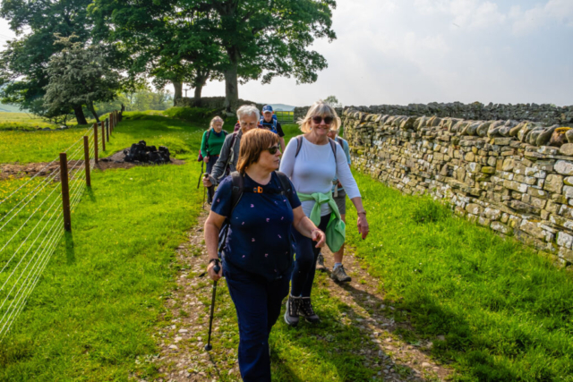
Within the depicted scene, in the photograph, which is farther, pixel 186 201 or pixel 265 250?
pixel 186 201

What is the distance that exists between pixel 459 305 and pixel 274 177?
3.01 m

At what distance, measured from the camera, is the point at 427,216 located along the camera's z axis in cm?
765

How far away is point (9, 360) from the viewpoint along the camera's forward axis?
377 centimetres

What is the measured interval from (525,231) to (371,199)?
12.8 feet

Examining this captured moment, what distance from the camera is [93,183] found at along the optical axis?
1177cm

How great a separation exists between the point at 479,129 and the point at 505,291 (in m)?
3.50

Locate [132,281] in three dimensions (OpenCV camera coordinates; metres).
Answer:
(-2.22, 1.31, 5.57)

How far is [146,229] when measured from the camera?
7.76m

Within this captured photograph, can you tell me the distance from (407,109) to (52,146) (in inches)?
697

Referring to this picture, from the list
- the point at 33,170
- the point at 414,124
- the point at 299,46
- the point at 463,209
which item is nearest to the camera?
the point at 463,209

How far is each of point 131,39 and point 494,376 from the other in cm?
3534

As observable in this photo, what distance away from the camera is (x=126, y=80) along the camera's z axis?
123ft

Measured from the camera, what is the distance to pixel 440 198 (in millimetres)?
8344

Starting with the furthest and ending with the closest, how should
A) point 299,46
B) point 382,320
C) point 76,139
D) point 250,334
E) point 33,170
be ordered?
point 299,46
point 76,139
point 33,170
point 382,320
point 250,334

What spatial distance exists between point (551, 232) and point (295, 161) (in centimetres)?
401

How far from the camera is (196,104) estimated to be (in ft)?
133

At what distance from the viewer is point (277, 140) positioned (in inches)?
119

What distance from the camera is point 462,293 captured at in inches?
193

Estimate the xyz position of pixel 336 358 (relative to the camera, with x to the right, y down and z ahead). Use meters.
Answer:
(0.50, 1.68, 3.86)

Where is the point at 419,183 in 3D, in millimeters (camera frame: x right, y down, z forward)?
(3207, -173, 9273)

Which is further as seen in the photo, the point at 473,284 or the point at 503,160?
the point at 503,160

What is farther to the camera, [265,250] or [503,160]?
[503,160]
